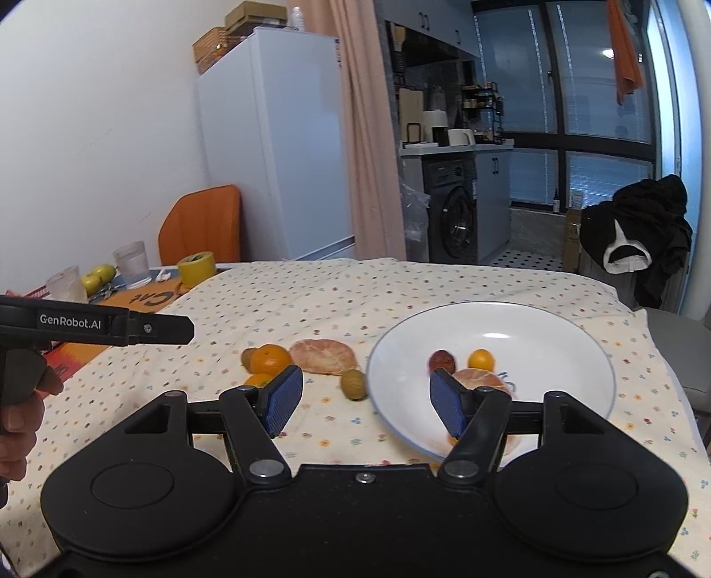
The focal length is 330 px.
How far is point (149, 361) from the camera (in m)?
0.36
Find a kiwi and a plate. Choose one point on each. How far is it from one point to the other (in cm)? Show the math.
Kiwi: at (354, 383), depth ≈ 27.6 cm
Plate: at (533, 320), depth ≈ 30.2 cm
Difference across the image ≈ 18.4 cm
Depth difference = 30.2 - 27.6 = 2.6 cm
Straight-line distance = sqrt(difference across the image^2 + depth difference^2) = sqrt(18.4^2 + 2.6^2) = 18.6 cm
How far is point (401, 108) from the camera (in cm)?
150.7
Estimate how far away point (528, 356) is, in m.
0.28
